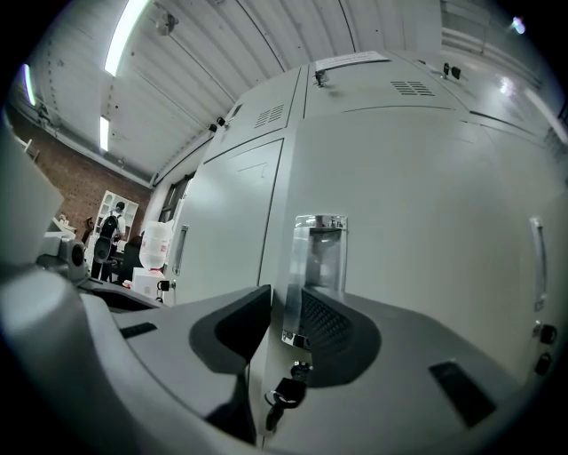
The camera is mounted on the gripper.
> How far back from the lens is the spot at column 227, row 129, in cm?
33.1
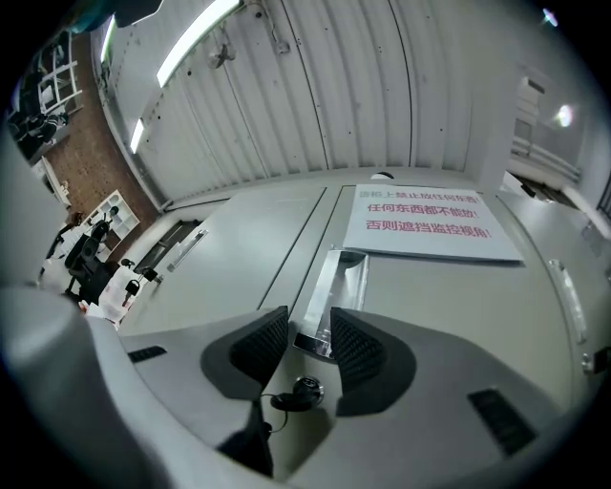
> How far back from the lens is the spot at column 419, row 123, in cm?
74.4
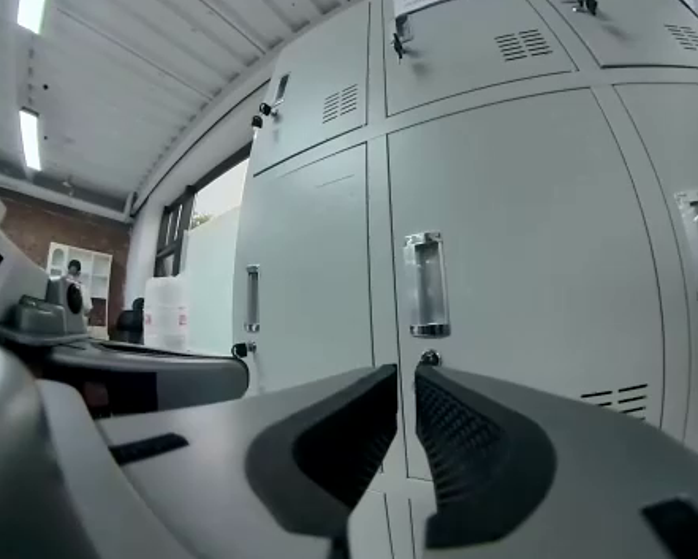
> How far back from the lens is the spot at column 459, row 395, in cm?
7.6
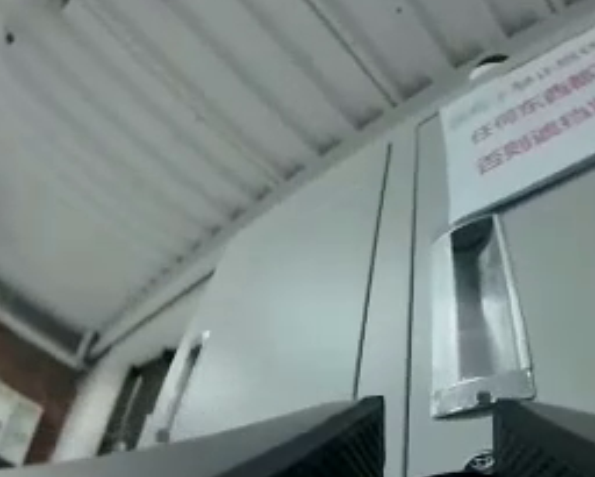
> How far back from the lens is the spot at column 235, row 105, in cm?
162.0
